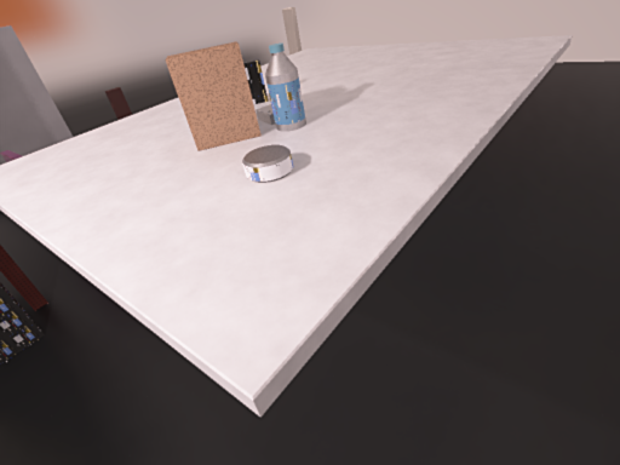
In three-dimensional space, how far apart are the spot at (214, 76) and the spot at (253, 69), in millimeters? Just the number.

297

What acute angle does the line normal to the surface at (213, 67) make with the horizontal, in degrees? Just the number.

0

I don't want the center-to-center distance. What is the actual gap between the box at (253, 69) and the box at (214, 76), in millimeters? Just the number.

232

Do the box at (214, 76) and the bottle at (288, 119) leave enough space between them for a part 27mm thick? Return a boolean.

True

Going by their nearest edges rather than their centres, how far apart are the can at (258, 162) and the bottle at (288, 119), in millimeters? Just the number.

158

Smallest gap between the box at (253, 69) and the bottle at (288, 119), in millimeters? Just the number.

219

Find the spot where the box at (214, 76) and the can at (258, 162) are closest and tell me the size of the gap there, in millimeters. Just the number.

155

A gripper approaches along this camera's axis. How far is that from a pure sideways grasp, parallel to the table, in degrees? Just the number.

35

